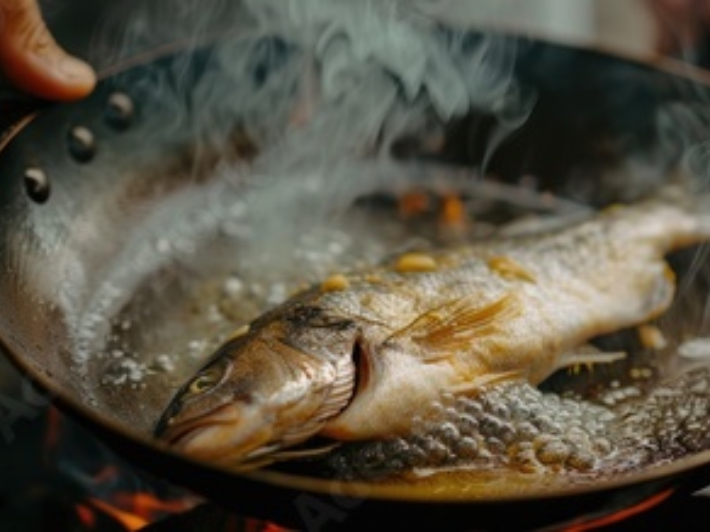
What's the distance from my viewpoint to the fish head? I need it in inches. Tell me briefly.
Roughly 25.1 inches from the viewpoint.

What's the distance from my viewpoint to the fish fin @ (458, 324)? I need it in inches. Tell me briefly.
The fish fin @ (458, 324) sits about 27.7 inches away.

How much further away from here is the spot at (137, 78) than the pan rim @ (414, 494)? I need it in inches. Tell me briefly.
The gap is 9.3 inches.

